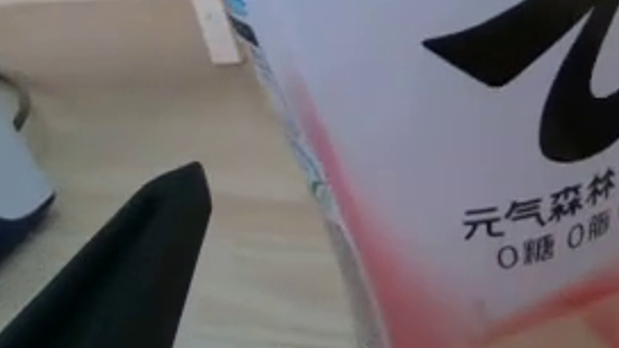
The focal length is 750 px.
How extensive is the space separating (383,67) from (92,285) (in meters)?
0.047

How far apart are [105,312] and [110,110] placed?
0.338m

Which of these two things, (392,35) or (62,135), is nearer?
(392,35)

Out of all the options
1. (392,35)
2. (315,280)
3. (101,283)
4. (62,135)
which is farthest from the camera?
(62,135)

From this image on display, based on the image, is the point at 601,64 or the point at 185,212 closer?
the point at 601,64

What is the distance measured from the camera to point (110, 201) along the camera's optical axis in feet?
1.129

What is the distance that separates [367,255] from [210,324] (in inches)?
6.50

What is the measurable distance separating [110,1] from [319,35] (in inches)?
20.50

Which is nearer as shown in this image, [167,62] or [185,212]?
[185,212]

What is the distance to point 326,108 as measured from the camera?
0.089 metres

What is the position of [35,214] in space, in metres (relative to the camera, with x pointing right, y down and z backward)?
(-0.113, 0.018, -0.338)

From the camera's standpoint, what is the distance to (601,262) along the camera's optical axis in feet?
0.347

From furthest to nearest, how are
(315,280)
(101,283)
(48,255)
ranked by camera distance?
(48,255) > (315,280) > (101,283)

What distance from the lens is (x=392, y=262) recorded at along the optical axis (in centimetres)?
10.4

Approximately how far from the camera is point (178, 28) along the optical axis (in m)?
0.499

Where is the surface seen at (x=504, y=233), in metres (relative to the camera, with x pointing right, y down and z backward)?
(0.026, 0.008, -0.097)

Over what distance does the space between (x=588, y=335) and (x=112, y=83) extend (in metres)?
0.378

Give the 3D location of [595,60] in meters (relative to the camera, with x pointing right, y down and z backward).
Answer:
(0.033, -0.013, -0.084)

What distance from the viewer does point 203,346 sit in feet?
0.826

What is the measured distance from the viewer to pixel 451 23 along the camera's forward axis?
0.259 ft

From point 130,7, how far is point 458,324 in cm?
48.8

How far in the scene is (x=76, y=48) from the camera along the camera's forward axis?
20.06 inches

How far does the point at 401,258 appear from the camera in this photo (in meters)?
0.102
